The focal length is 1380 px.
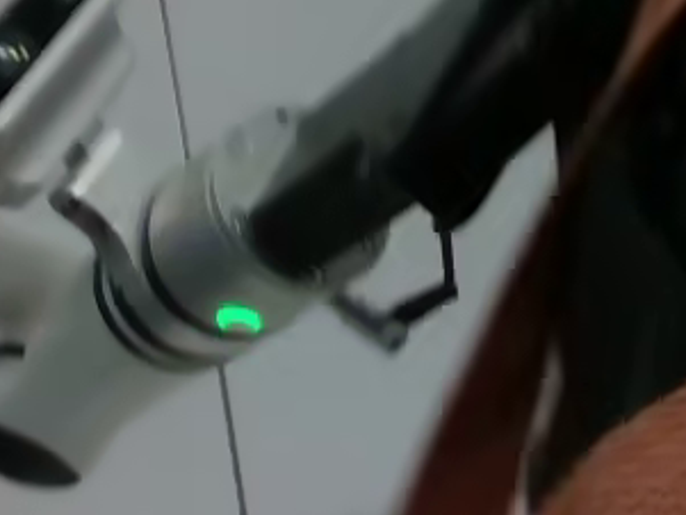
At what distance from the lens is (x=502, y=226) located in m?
0.841

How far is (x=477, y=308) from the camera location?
841 millimetres

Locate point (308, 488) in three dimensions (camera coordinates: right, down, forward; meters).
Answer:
(-0.020, 0.136, 0.826)

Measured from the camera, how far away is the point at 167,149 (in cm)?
78.6

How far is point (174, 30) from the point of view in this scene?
0.783m

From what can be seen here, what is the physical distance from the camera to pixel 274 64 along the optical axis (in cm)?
79.6

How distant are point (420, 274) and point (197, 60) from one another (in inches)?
7.19

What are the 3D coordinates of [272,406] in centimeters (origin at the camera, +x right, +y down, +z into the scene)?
(-4.1, 8.7, 81.6)

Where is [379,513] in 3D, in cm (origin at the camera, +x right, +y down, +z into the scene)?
(2.2, 15.4, 83.7)

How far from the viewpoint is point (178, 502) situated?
81.0 cm

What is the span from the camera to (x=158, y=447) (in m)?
0.804

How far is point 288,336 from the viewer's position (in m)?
0.813

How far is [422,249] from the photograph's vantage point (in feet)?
2.716
